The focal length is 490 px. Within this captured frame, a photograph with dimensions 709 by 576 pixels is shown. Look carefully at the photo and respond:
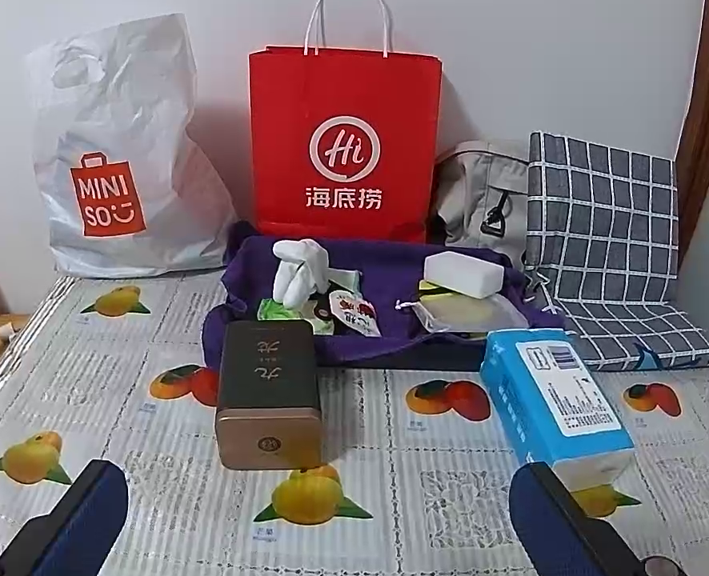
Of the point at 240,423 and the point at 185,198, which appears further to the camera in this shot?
the point at 185,198

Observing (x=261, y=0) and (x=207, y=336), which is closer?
(x=207, y=336)

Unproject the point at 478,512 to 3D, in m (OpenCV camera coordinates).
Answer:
(0.100, 0.174, 0.351)

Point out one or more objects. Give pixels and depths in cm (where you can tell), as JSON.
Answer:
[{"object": "white plastic bag", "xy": [122, 158], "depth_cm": 47.9}, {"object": "blue tissue pack", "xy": [554, 405], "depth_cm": 37.8}, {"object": "white sponge block", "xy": [462, 273], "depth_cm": 53.9}, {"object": "purple cloth", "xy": [406, 334]}, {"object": "dark tin box", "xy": [270, 405], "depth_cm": 35.2}, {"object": "checked fabric bag", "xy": [606, 238], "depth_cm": 59.5}]

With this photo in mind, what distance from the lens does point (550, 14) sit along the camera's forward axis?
0.60 metres

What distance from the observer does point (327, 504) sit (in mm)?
350

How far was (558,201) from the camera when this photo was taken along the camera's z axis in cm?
56.6

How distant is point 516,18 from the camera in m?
0.60

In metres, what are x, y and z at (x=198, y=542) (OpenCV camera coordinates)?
(-0.110, 0.182, 0.307)

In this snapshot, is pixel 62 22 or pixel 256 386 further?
pixel 62 22

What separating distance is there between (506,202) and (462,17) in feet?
0.89

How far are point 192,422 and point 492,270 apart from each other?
1.149 ft

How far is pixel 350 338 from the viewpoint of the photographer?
0.47 meters

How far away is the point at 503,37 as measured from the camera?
62.0cm

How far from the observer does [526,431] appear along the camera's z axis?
1.241 ft

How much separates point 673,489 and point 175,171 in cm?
60.8

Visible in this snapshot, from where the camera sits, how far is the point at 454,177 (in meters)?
0.66

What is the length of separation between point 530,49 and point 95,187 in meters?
0.61
